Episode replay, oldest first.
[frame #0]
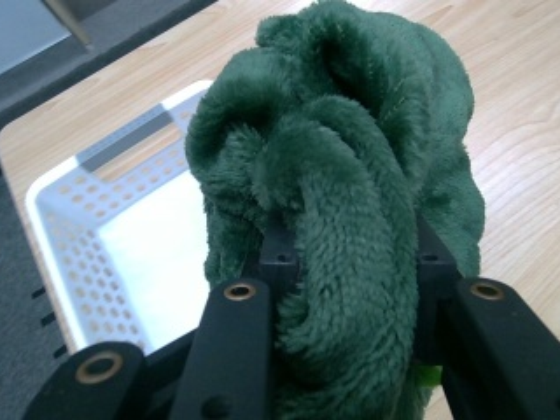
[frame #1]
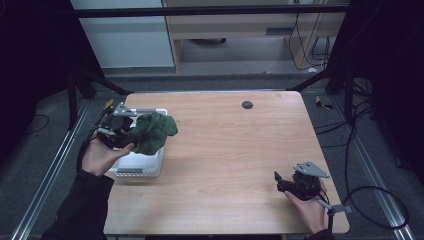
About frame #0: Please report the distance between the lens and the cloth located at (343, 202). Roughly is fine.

7 centimetres

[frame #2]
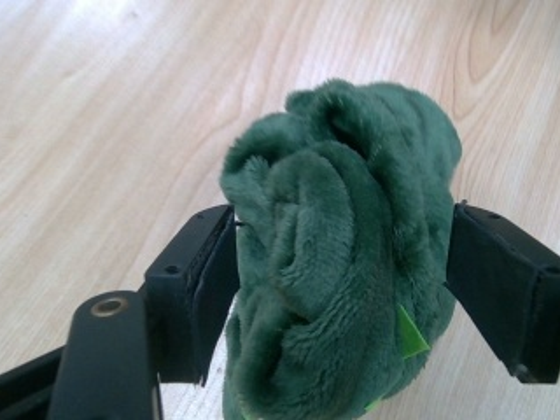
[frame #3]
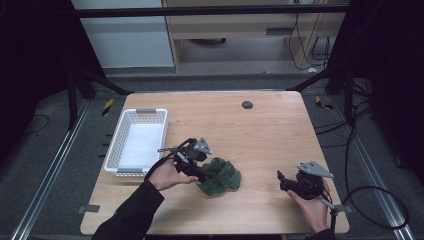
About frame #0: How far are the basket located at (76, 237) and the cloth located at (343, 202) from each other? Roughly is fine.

31 centimetres

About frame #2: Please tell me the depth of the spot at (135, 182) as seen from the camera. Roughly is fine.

22 centimetres

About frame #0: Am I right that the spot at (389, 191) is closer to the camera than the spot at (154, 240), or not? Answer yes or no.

yes

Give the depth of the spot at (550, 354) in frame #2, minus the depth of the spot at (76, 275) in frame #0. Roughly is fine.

-22 centimetres

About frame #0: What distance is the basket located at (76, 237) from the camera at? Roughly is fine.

32 centimetres

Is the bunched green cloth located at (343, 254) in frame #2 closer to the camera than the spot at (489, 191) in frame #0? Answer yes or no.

yes

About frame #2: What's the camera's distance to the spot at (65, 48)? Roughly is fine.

24 centimetres

